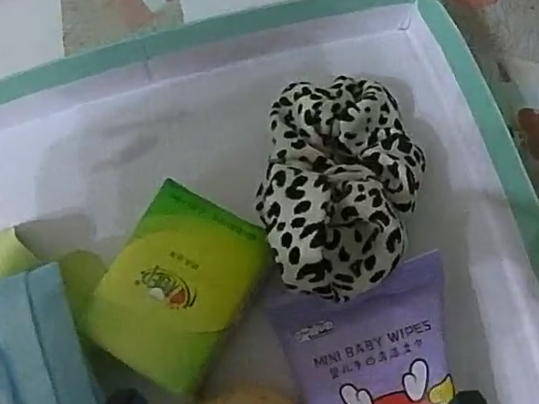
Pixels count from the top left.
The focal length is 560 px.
Where would the green tissue pack at 177,288 land, top or bottom, once the image is given a quarter-turn clockwise?
top
A vertical line starts at the photo's centre and slides sideways. To cross the blue face mask before reaching a side edge, which way should it slide, left or right?
left
If the purple wipes pack at 369,362 got shoved away from the blue face mask, would it move to the right from the camera's view?
yes
If the aim is to nudge the purple wipes pack at 369,362 so it ends up nearer the green tissue pack at 177,288, should the gripper contact the purple wipes pack at 369,362 on its right or left side from the camera's perspective?
right
